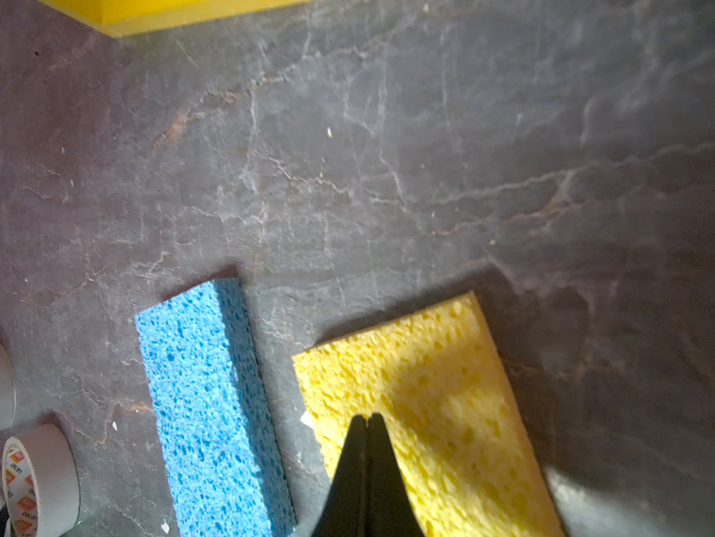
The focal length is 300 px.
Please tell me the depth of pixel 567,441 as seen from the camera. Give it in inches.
3.7 inches
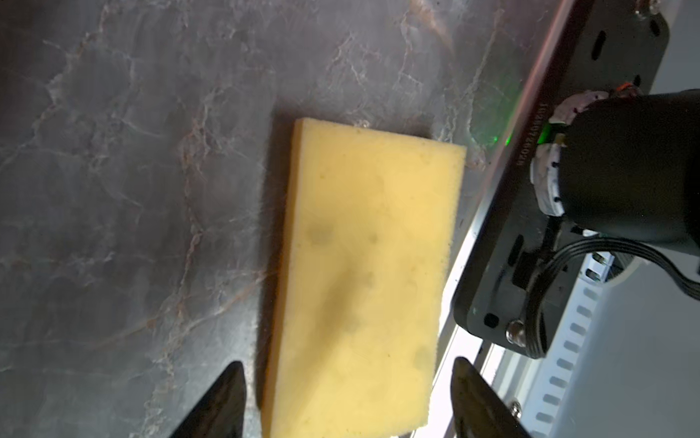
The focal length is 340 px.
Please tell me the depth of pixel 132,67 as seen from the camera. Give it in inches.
4.2 inches
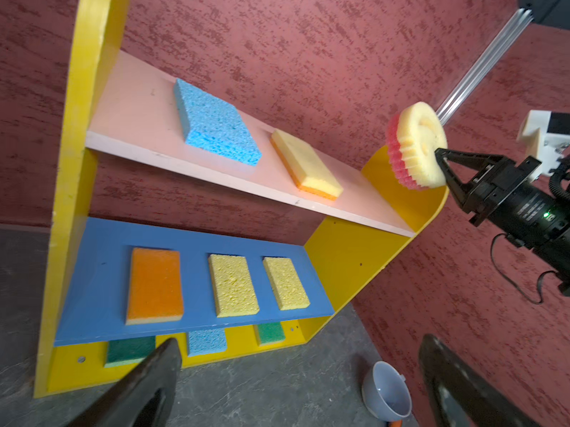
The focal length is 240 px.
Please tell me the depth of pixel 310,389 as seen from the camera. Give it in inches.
22.3 inches
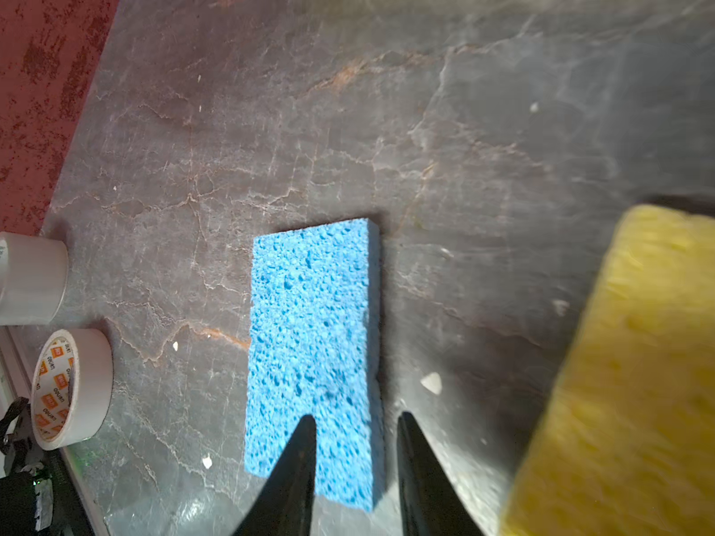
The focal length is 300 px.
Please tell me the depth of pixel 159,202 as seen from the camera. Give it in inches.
10.2 inches
